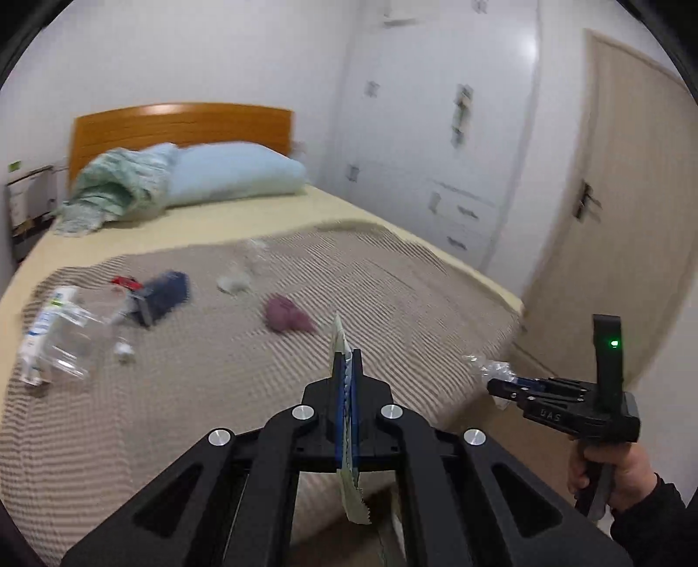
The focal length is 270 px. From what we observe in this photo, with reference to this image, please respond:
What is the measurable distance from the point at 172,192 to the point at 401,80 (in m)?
1.665

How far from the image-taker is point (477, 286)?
866 millimetres

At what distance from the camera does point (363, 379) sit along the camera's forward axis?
100mm

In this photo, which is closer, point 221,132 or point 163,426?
point 163,426

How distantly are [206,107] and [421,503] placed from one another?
2.089 meters

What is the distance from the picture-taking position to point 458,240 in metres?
1.495

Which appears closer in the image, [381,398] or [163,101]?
[381,398]

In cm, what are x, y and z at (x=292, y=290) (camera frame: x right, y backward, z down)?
(-13.0, -65.0, -0.8)

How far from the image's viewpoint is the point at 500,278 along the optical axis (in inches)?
52.51

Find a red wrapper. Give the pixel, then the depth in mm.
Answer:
[127, 281], 472 mm

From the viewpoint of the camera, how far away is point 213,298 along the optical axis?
0.546 meters

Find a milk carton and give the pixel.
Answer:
(44, 322)

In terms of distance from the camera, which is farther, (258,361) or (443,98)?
(443,98)

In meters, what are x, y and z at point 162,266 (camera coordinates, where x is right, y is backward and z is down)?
(-0.500, -0.604, -0.075)

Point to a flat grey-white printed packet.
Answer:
(356, 502)

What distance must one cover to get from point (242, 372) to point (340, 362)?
13.45 inches

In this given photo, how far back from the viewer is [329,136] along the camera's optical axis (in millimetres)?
2143

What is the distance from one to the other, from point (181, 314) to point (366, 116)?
2023mm

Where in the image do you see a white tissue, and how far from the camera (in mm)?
(234, 283), 610 mm

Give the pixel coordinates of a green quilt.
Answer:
[114,191]

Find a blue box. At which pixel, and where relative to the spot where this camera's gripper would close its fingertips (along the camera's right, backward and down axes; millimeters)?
(164, 294), offset (-348, -299, -34)

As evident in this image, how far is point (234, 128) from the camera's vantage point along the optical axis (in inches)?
60.45

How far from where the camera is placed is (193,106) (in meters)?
1.264
